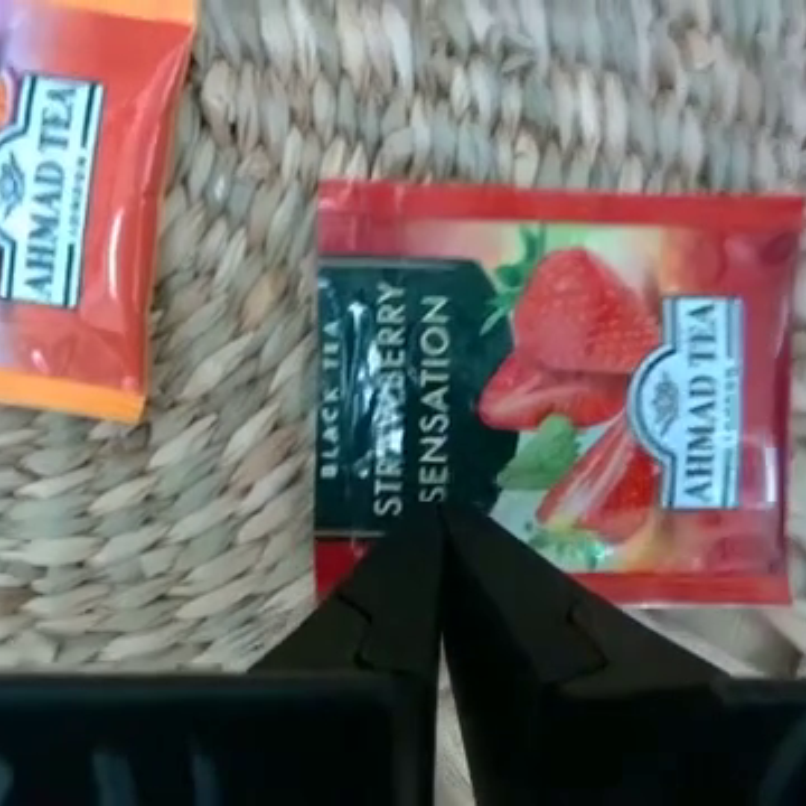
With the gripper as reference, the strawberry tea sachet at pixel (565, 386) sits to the right.
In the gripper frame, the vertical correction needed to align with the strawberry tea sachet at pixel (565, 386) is 0.021 meters up.
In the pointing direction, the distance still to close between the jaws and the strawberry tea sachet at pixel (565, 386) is 0.008 meters.
